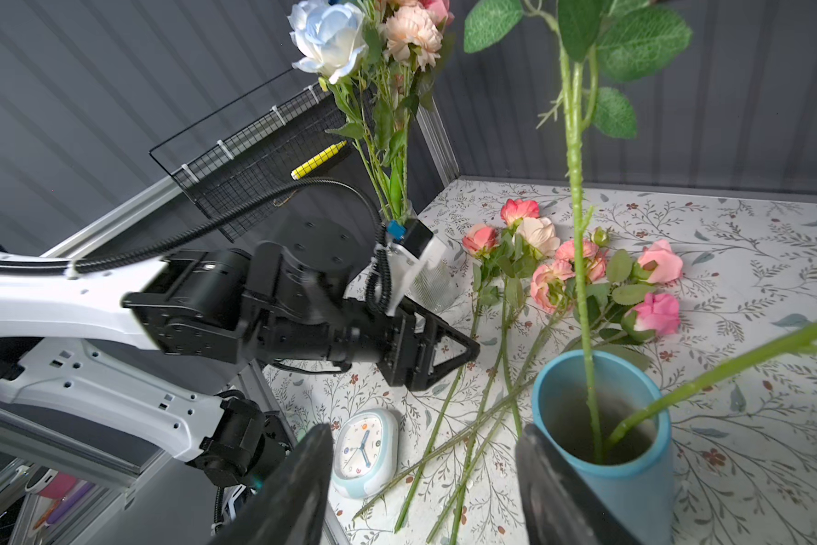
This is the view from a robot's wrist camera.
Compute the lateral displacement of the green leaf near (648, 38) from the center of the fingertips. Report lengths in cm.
Something like 11.1 centimeters to the right.
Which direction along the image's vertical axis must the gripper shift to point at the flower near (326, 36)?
In the picture, up.
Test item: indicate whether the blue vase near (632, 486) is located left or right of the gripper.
That's right.
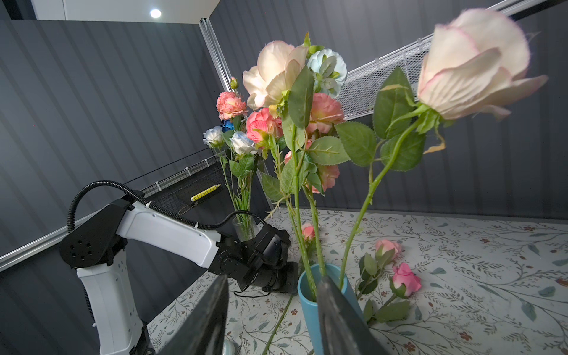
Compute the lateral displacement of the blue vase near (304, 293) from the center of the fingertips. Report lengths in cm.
Something like 4.7 centimeters to the right.
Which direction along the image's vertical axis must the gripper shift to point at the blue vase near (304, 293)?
In the picture, down.
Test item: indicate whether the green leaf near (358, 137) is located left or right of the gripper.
That's right.
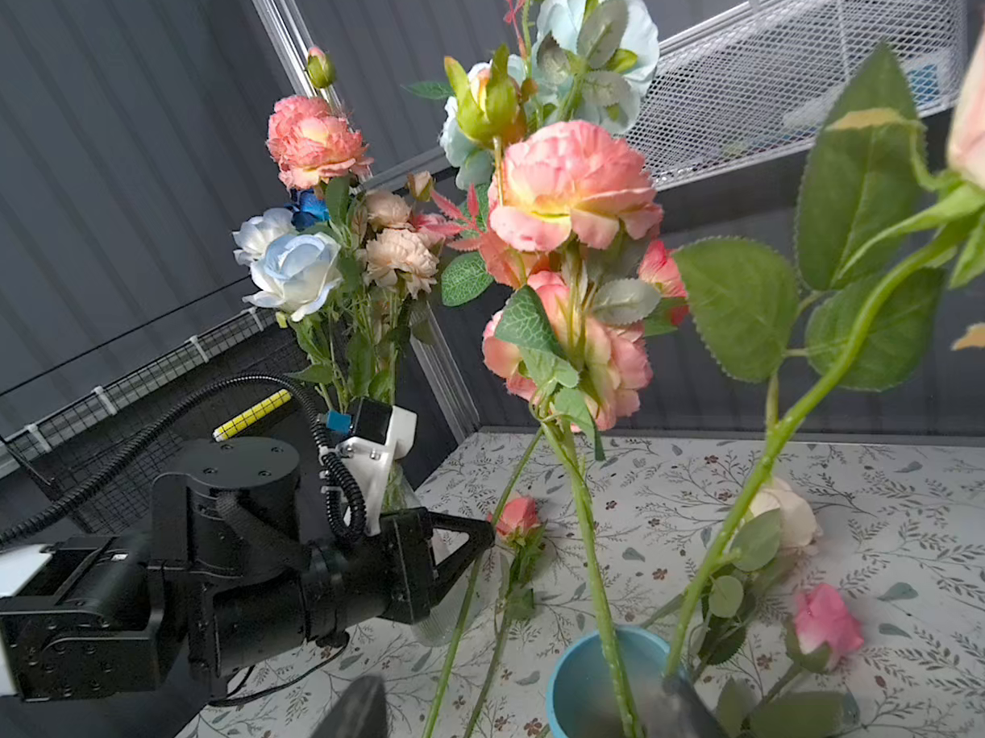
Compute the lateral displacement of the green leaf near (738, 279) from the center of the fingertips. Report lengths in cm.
Something like 6.4 centimeters to the right.
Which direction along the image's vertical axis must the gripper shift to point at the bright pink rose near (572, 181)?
In the picture, up.
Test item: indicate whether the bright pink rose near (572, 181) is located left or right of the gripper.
That's right.
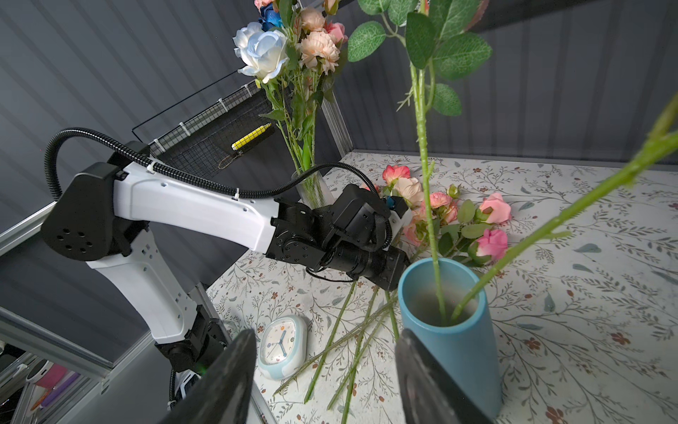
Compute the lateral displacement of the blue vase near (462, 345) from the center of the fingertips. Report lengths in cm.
Something like 10.9 centimeters to the right.
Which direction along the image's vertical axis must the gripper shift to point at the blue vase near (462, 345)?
In the picture, down.
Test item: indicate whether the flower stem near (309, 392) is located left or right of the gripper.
That's left.
